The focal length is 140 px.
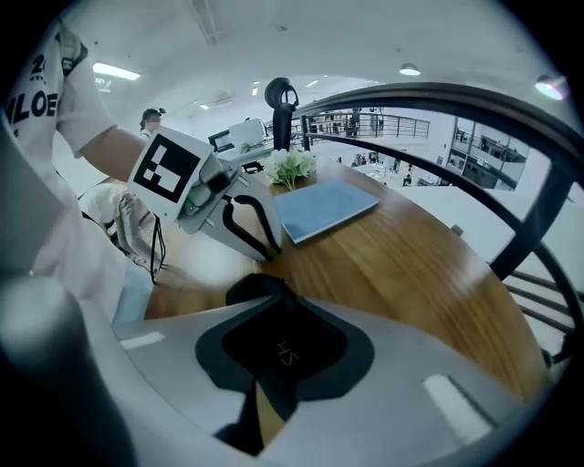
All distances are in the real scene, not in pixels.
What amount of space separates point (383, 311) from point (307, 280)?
104 mm

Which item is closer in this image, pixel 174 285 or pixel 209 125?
pixel 174 285

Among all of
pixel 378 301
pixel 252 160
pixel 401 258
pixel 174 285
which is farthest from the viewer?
pixel 252 160

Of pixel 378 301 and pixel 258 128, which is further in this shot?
pixel 258 128

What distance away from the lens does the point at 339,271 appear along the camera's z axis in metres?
0.182

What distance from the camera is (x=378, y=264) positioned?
0.175 meters

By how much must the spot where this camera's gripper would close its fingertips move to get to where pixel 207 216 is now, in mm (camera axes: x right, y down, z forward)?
(-92, -69, 45)

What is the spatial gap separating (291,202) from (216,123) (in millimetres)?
5205

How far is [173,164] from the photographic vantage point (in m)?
0.102

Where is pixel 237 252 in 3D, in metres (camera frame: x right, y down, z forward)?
(-0.097, 0.042, 0.245)

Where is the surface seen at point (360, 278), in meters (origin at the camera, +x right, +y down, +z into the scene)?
(0.094, 0.066, 0.167)

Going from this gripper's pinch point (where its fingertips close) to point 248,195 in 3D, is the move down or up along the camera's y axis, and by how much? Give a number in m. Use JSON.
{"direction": "up", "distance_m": 0.095}

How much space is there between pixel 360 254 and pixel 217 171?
216 mm

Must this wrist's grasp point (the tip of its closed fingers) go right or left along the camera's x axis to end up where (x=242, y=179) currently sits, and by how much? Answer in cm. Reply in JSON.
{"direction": "left", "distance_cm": 5.2}

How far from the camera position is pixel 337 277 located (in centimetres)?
17.6

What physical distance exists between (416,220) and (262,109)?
5.112 m

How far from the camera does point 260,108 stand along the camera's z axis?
345.3 centimetres

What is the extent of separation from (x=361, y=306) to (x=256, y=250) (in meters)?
0.148

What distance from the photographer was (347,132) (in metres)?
3.830

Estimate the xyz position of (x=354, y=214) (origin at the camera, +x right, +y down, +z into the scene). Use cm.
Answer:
(12.5, -2.9, 25.2)

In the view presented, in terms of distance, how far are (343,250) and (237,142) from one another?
133.1 centimetres

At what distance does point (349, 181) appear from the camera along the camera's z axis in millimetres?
374

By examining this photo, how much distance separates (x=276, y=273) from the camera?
0.654ft

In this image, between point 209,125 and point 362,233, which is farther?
point 209,125

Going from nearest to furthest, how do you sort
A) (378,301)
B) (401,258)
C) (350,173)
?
1. (378,301)
2. (401,258)
3. (350,173)

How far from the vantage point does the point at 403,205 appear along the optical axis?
0.835 ft

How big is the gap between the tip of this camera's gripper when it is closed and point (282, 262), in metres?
0.106
